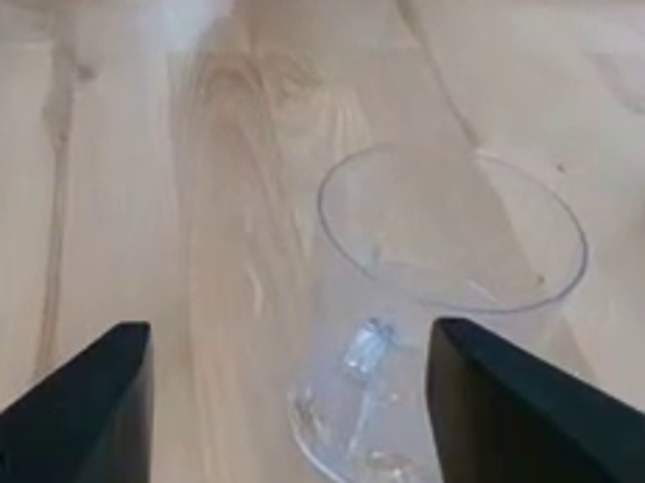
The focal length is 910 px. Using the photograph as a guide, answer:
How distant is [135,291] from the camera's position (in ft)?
1.062

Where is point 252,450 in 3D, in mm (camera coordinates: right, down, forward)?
(-23, 64, 281)

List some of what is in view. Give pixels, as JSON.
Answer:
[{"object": "clear cup", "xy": [389, 344]}]

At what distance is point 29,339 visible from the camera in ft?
0.976

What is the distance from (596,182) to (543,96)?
7.4 cm

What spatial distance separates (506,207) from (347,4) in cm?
28.3

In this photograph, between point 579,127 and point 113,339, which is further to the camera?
point 579,127

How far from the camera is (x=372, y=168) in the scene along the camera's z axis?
26.7 cm

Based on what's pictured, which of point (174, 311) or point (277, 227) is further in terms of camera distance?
point (277, 227)

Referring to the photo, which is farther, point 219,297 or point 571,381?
point 219,297

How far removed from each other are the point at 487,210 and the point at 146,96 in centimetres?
20.2

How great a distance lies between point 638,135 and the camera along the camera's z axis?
1.521 ft

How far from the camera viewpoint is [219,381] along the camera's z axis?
29.9cm

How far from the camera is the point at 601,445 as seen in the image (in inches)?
2.99

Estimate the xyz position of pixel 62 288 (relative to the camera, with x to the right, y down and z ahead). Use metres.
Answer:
(-0.094, 0.017, 0.317)

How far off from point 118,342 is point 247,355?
21.6cm

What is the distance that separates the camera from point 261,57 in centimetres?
47.0

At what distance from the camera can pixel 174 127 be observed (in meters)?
0.408
